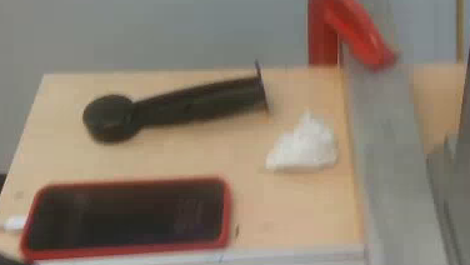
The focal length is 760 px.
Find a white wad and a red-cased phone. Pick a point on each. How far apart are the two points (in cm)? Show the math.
White wad: at (304, 145), depth ≈ 59.4 cm
Red-cased phone: at (125, 216), depth ≈ 55.4 cm
Gap in the image plane ≈ 14.0 cm
Depth gap = 59.4 − 55.4 = 4.0 cm
Total distance = √(gap in the image plane² + depth gap²) = √(14.0² + 4.0²) = 14.6 cm
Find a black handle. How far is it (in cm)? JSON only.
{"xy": [175, 104], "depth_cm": 63.3}
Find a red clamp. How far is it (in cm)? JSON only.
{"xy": [345, 19], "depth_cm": 64.2}
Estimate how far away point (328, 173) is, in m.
0.602
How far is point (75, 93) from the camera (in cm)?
67.5
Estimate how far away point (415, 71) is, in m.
0.685
